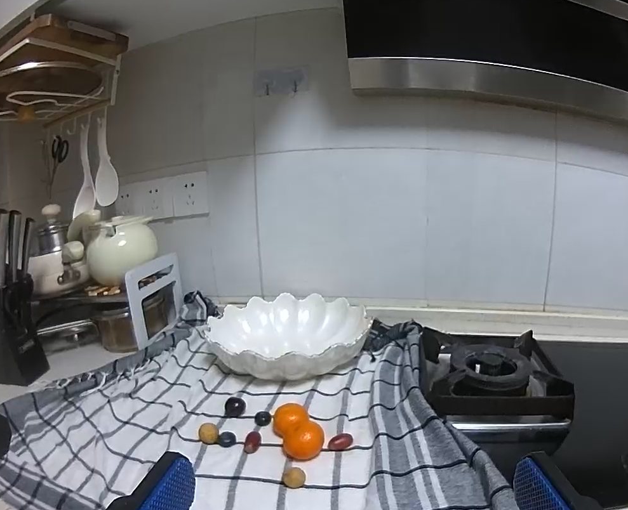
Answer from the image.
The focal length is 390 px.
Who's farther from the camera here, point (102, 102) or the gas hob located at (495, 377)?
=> point (102, 102)
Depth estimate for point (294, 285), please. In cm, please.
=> I'd estimate 81.1 cm.
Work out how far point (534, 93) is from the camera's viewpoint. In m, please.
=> The depth is 0.552 m.
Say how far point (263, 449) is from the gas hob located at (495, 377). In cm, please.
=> ~31.2 cm
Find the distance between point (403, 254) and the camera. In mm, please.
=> The depth is 753 mm.
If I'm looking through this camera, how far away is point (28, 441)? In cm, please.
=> Approximately 40.7 cm.
